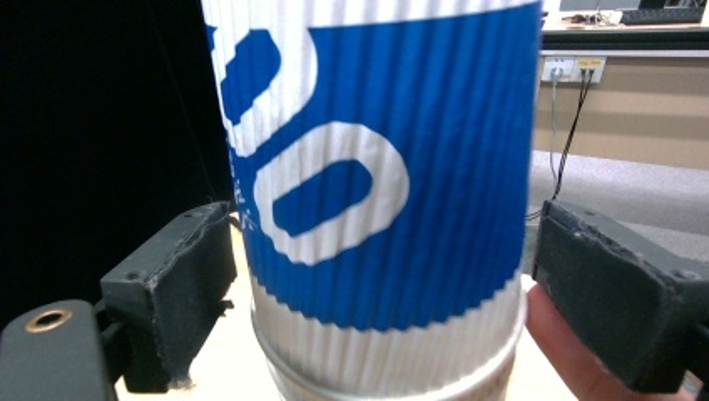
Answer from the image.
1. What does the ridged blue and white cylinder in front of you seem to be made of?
It seems to be made of corrugated paper or thin cardboard.
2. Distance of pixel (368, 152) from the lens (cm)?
Approximately 4.6 centimeters.
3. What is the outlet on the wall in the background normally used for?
It is normally used for plugging in electrical devices to give them power.
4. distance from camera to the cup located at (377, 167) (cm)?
Approximately 4.7 centimeters.
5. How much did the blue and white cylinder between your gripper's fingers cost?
I can't tell its price from this photo.
